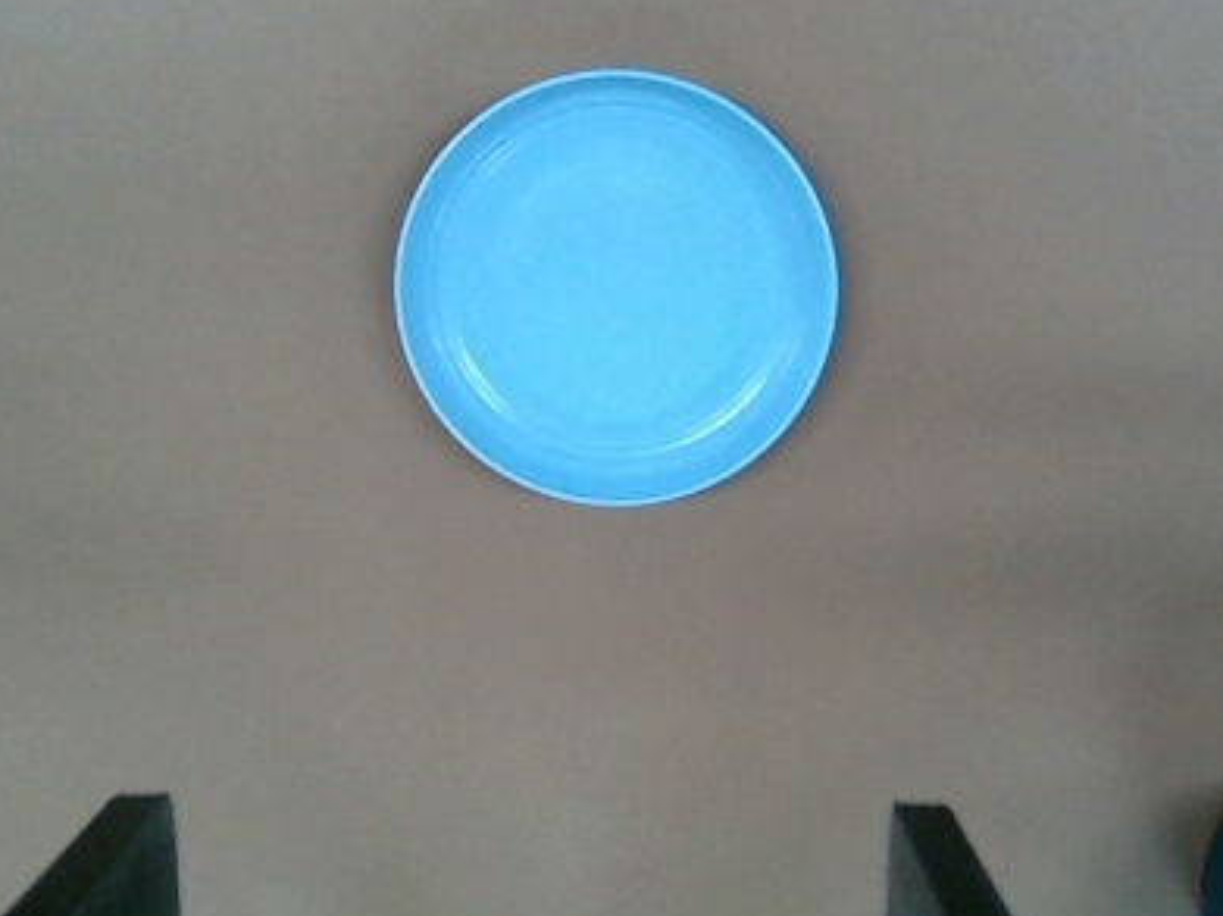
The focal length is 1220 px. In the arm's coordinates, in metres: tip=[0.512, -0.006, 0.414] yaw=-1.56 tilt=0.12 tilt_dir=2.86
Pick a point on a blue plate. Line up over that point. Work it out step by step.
Blue plate: pixel (620, 264)
Going straight down, the gripper lands at: (623, 314)
Offset right in the image: about -0.001 m
Offset up in the image: about 0.023 m
Image right, in the arm's axes = (cos(yaw), sin(yaw)) = (cos(-1.56), sin(-1.56)) = (0.011, -1.000)
Image up, in the arm's axes = (-sin(yaw), cos(yaw)) = (1.000, 0.011)
Move = offset right * image right + offset up * image up = -0.001 * (0.011, -1.000) + 0.023 * (1.000, 0.011) = (0.023, 0.001) m
Goal = tip + move = (0.512, -0.006) + (0.023, 0.001) = (0.535, -0.005) m
Distance to move = sqrt(0.023^2 + 0.001^2) = 0.023 m
Lined up before moving (within 0.02 m)? 0.023 >= 0.02, so no
